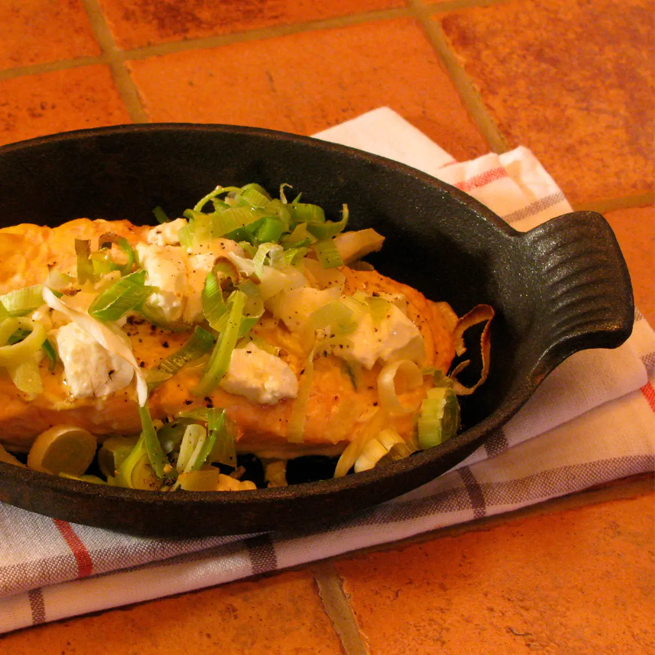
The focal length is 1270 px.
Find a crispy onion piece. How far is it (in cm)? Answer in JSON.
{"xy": [461, 347], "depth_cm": 59.1}
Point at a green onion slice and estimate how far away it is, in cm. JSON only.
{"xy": [223, 347], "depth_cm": 51.3}
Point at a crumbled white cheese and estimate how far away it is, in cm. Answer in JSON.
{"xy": [383, 340], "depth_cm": 53.4}
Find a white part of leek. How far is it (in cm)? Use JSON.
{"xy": [102, 338], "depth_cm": 49.5}
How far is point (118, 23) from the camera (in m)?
0.780
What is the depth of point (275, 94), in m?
0.762
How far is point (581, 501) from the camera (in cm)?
58.6
